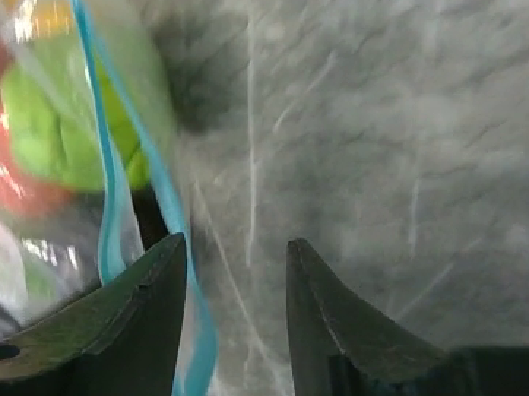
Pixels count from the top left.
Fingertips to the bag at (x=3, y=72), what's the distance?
That's about 12.9 centimeters.
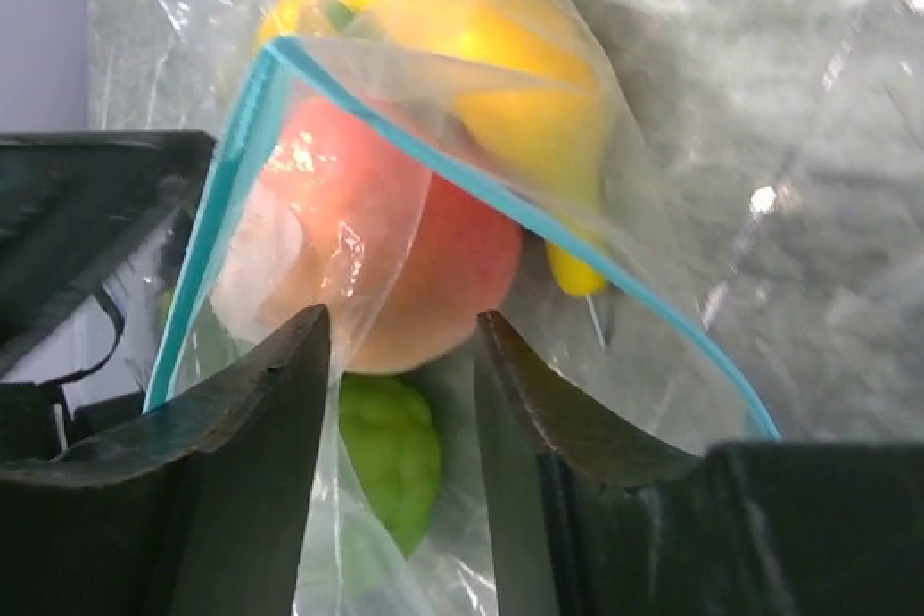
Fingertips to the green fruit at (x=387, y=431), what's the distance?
That's about 8.3 centimeters.
